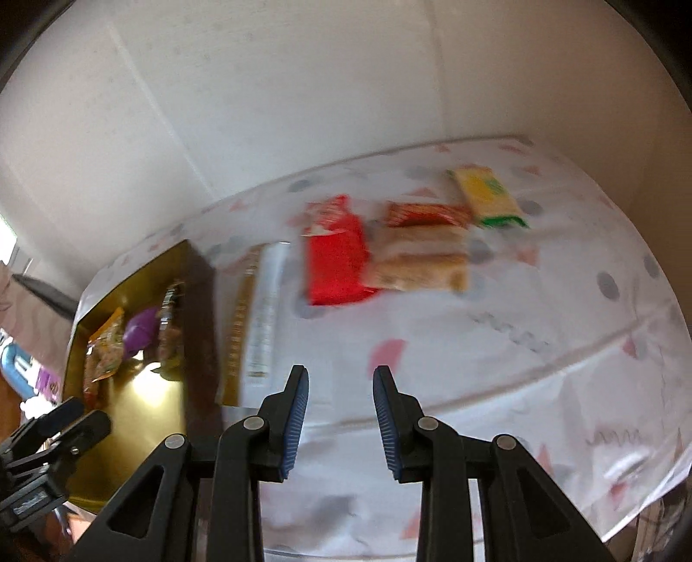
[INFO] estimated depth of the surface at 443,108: 0.28 m.
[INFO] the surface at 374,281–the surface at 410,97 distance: 0.28 m.
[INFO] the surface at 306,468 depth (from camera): 0.15 m.
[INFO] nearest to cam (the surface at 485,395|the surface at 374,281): The surface at 485,395.
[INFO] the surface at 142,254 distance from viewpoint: 0.36 m.
